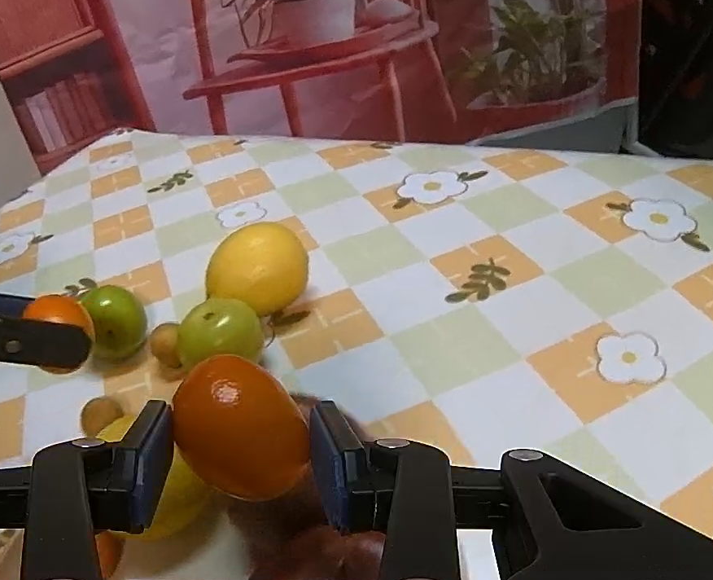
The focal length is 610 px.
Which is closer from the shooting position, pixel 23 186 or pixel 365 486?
pixel 365 486

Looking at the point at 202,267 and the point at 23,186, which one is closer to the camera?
the point at 202,267

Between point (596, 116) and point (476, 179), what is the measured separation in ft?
2.960

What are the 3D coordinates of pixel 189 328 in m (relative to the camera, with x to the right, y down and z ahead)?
(-0.089, 0.021, 0.316)

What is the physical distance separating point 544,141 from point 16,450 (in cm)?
114.7

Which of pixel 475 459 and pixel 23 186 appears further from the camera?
pixel 23 186

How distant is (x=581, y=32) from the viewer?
1.093 meters

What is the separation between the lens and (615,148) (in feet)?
4.221

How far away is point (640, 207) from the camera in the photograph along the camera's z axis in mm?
403

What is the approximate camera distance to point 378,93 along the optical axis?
1034mm

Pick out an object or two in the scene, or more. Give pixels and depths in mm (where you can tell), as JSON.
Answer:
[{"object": "yellow fruit", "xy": [172, 499]}, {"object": "plate", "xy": [216, 555], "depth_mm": 237}]

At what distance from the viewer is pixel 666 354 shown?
0.293 meters

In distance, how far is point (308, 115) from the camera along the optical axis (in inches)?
39.97

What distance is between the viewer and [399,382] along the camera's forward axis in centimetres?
31.4

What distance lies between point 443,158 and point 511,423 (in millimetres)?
291

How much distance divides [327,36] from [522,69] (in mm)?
403

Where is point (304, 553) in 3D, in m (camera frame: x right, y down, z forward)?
(-0.014, 0.082, 0.177)

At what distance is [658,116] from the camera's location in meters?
1.259
